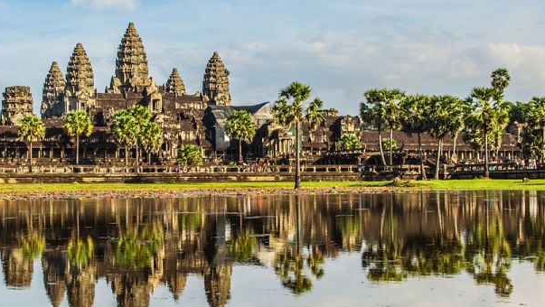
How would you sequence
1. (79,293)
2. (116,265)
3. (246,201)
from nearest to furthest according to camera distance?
(79,293) < (116,265) < (246,201)

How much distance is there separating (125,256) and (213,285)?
653 centimetres

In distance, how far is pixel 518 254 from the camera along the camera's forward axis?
1185 inches

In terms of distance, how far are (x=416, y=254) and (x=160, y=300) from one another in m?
11.6

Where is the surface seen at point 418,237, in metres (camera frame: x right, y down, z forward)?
(5.82, 3.33, 36.63)

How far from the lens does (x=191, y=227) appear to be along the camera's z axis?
41.3 metres

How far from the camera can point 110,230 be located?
1561 inches

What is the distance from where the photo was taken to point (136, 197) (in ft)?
240

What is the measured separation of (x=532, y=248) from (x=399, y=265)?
663 cm

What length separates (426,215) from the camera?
5039 cm

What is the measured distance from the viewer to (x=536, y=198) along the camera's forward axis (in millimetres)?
69016

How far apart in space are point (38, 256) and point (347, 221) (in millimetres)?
19645

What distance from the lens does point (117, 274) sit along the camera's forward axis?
25366 millimetres

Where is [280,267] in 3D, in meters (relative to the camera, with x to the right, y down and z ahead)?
(0.24, 3.45, 27.45)

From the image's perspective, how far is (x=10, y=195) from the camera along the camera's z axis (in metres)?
74.8

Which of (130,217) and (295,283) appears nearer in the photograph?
(295,283)

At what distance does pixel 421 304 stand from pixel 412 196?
56.8 metres

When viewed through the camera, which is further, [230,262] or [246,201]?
[246,201]

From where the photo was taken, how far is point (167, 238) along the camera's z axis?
35.8 m

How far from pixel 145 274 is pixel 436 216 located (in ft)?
87.9

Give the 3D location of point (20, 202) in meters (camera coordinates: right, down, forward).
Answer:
(-18.26, 3.57, 65.01)

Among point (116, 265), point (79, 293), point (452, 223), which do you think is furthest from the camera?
point (452, 223)

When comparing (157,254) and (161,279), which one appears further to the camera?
(157,254)
